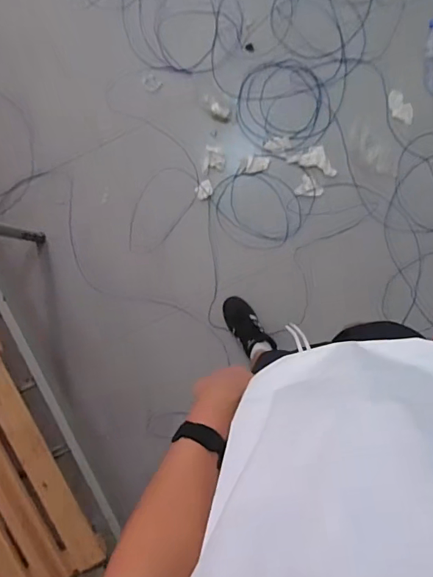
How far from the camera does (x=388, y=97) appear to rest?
60.48 inches

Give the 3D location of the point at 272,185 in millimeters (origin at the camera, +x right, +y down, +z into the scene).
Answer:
(193, -349, 1539)

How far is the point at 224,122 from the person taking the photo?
1.56 m

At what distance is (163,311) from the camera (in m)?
1.56

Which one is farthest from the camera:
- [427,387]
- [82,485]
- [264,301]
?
[264,301]

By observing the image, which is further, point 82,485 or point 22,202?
point 22,202

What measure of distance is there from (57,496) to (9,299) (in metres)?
0.70

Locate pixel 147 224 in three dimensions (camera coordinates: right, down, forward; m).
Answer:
(-0.228, -0.211, 1.554)

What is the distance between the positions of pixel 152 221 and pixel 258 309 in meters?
0.46

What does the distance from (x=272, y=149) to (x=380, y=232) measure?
0.47m

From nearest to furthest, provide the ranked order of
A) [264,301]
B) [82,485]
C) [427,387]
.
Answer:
[427,387] → [82,485] → [264,301]

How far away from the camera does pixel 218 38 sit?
1582 millimetres

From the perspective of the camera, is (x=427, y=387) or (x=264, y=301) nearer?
(x=427, y=387)

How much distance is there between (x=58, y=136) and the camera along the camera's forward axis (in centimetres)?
152.6

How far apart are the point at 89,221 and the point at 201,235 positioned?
1.206 ft

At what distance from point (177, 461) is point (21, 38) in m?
1.59

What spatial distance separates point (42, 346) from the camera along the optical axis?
63.82 inches

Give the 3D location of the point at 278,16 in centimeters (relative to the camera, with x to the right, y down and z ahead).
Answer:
(21.4, -91.6, 156.5)

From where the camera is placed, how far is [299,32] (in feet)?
5.10

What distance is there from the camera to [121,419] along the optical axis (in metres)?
1.53

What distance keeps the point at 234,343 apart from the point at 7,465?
0.72 metres

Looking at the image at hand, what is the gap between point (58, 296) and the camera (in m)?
1.62
